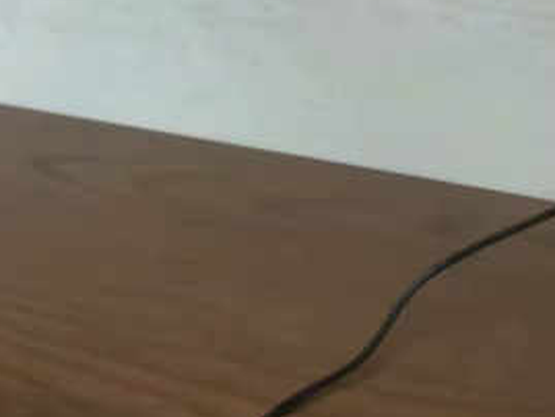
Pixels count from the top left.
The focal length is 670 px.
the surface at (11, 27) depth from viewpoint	645 millimeters
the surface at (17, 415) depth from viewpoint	330 millimeters
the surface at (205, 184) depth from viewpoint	571 millimeters
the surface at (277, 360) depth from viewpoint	373 millimeters
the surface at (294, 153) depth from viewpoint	637 millimeters
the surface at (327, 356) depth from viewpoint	376 millimeters
